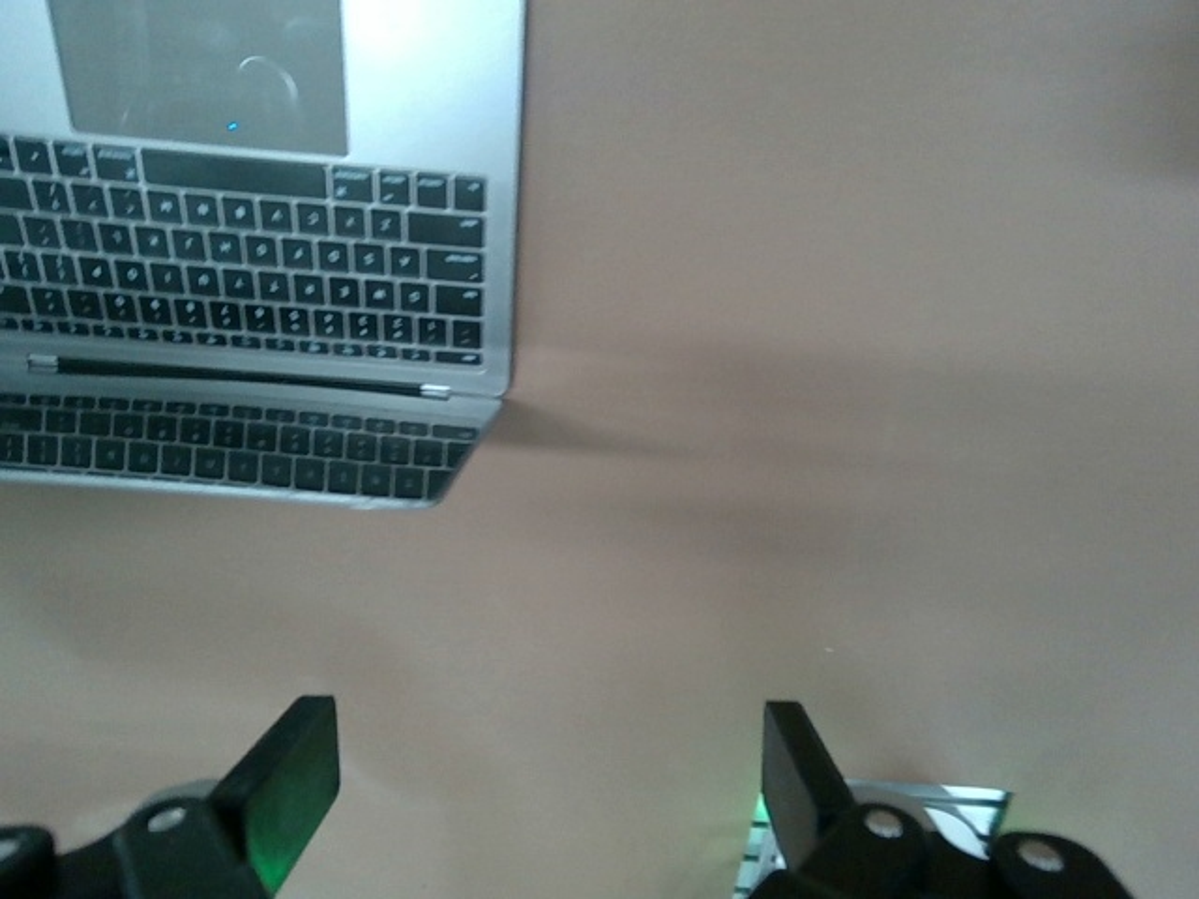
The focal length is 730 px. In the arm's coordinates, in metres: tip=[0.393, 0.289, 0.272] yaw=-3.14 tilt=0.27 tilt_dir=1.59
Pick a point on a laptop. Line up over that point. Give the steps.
Laptop: pixel (259, 195)
Going straight down, the gripper lands at: (578, 376)
Offset right in the image ≈ -0.163 m
Offset up in the image ≈ 0.102 m
Image right, in the arm's axes = (cos(yaw), sin(yaw)) = (cos(-3.14), sin(-3.14)) = (-1.000, -0.002)
Image up, in the arm's axes = (-sin(yaw), cos(yaw)) = (0.002, -1.000)
Move = offset right × image right + offset up × image up = -0.163 × (-1.000, -0.002) + 0.102 × (0.002, -1.000) = (0.163, -0.102) m
New position = tip + move = (0.393, 0.289) + (0.163, -0.102) = (0.556, 0.187) m
Distance to move = √(0.163² + (-0.102)²) = 0.192 m
Lined up before the move (within 0.02 m)? 0.192 ≥ 0.02, so no
